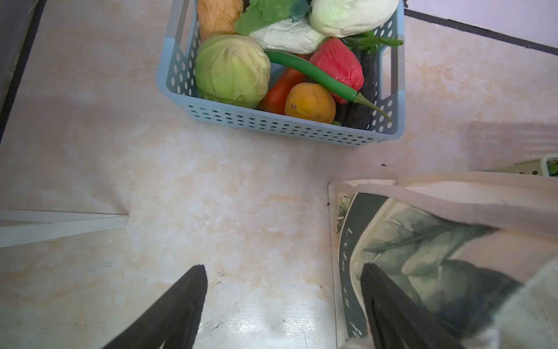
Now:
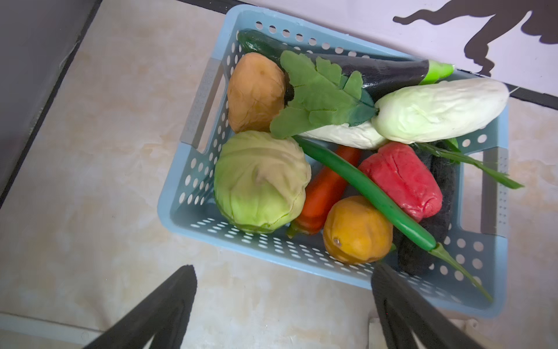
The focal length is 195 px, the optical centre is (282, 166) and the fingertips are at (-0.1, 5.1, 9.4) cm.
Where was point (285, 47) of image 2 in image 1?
out of view
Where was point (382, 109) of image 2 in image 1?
[313, 5]
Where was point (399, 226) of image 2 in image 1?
[333, 89]
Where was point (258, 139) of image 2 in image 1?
[226, 35]
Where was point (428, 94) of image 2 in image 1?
out of view
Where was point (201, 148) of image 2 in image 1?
[183, 48]
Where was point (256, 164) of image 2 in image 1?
[227, 47]
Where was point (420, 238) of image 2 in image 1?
[347, 93]
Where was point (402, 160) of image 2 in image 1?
[334, 47]
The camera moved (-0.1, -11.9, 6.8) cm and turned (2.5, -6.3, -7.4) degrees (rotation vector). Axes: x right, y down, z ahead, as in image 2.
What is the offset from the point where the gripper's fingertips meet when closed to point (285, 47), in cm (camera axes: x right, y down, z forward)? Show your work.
In image 1: out of view, so can't triangulate
Depth ≈ 20.6 cm
Right of the camera ≈ 0.3 cm
Down from the camera ≈ -11.7 cm
From the fingertips = (right, down, depth) - fingertips = (0.3, -11.7, 20.6) - (-0.1, 5.1, 9.4) = (0.4, -16.8, 11.2) cm
Would closing now pinch that exact spot? no
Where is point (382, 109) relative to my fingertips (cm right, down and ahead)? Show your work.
In image 1: (313, 5)
Lens distortion: small, but non-square pixels can throw off triangulation
Depth ≈ 17.0 cm
Right of the camera ≈ 8.7 cm
Down from the camera ≈ -4.6 cm
From the fingertips = (right, down, depth) - fingertips = (8.7, -4.6, 17.0) - (-0.1, 5.1, 9.4) = (8.8, -9.7, 7.6) cm
Would closing now pinch that exact spot? no
